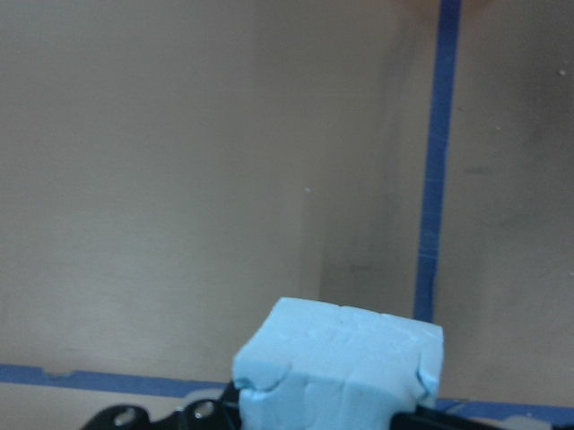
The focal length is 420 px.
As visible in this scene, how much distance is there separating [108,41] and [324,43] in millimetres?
104

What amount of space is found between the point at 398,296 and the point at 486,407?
73 millimetres

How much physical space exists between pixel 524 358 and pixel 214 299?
0.519 feet

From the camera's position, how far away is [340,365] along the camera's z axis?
0.371 ft

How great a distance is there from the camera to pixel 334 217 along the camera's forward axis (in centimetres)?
20.5

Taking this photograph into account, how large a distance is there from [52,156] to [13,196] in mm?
29

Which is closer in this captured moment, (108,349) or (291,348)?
(291,348)

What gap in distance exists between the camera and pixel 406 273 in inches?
8.13

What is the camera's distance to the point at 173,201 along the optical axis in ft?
0.68

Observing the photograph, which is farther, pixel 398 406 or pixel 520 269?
pixel 520 269

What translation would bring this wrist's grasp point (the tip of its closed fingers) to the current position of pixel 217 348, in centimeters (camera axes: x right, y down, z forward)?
(-4.8, 1.0, 5.1)

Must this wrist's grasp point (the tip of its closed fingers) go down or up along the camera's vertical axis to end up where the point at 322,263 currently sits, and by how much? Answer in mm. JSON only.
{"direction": "up", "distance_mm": 33}

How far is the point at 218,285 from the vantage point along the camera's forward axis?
209mm

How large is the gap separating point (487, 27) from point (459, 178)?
7.2cm

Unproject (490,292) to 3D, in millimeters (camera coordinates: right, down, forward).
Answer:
(100, 38, 206)

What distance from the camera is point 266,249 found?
8.15 inches

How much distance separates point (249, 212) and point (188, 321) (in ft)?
0.21

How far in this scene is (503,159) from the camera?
0.20 m

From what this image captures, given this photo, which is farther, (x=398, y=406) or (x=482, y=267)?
(x=482, y=267)

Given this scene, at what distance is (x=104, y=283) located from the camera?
210 mm

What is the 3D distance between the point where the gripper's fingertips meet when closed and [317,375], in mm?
54

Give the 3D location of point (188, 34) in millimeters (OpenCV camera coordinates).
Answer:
(-48, -86, 199)

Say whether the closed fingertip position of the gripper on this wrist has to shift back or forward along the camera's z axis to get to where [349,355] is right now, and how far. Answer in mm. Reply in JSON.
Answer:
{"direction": "back", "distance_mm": 42}

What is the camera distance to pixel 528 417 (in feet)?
0.33

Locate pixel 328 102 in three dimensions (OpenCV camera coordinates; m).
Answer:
(0.019, -0.054, 0.201)
